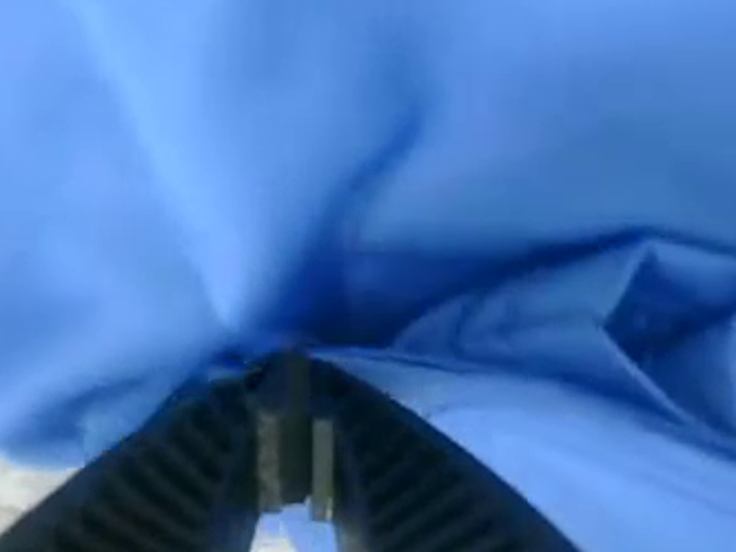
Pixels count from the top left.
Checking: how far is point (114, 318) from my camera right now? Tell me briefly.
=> About 11.8 cm from the camera.
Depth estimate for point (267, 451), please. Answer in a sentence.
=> It's about 11.8 cm away.
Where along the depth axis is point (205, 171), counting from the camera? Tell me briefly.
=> Depth: 10.9 cm.
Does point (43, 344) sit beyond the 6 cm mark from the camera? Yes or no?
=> Yes
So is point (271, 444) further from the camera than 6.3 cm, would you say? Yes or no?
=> Yes
